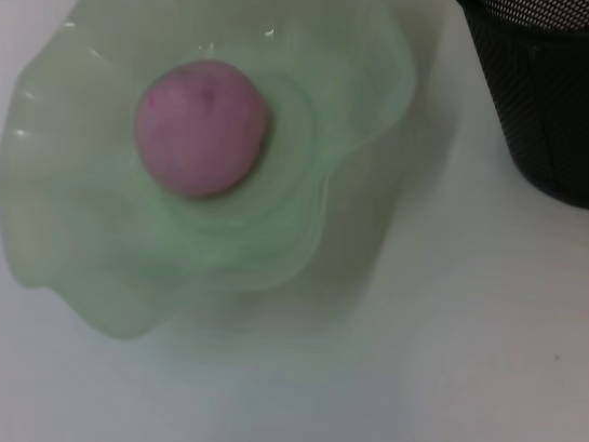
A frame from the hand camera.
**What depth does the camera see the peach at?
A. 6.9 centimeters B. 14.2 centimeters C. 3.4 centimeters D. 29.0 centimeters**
D. 29.0 centimeters

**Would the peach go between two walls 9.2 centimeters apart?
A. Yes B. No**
A. Yes

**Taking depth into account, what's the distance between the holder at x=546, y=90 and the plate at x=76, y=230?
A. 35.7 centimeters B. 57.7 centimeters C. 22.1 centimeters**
C. 22.1 centimeters

